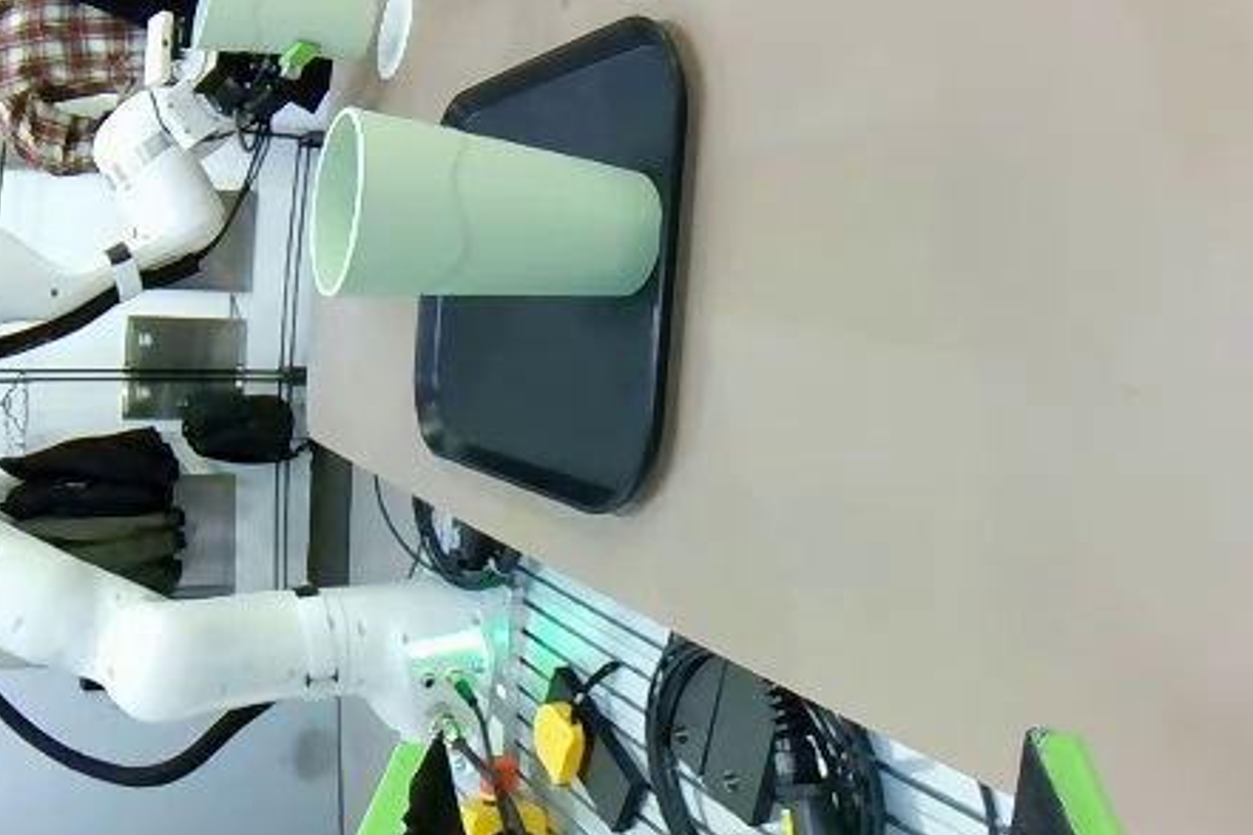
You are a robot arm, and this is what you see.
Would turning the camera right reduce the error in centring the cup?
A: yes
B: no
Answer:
B
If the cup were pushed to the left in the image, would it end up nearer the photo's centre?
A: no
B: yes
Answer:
A
